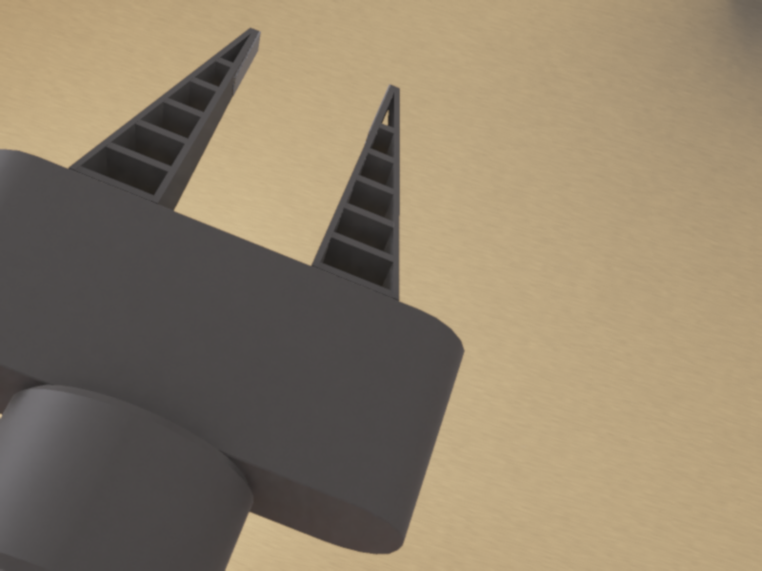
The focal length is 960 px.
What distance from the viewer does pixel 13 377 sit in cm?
25.8

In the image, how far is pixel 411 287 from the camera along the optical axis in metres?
1.468

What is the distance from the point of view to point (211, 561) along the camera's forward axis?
24.9cm

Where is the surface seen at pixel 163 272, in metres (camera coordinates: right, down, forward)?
(-0.062, -0.004, 0.275)

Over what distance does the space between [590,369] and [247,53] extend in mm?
1178

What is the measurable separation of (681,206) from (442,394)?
1.353 metres

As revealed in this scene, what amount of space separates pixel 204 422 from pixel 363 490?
0.152 ft

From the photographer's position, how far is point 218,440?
0.841 ft

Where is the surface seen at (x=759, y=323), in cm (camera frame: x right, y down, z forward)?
(58.4, 5.8, 148.5)

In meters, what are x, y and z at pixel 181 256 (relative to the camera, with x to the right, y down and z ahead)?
(-0.058, -0.008, 0.279)

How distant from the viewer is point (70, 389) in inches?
9.72

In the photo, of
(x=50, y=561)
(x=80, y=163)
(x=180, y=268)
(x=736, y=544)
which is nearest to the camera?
(x=50, y=561)

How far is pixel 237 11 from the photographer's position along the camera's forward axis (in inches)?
63.71

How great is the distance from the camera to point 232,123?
1545mm

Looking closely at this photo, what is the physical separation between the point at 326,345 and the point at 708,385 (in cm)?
128.2

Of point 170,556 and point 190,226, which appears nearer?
point 170,556

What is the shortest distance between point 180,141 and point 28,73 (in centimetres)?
137.1

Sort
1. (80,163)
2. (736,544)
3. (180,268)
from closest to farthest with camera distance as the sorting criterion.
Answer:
(180,268)
(80,163)
(736,544)

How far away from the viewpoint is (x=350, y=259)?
1.029 ft

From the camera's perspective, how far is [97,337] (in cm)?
26.2

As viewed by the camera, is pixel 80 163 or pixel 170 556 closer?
pixel 170 556

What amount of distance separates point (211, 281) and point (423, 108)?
1338 mm
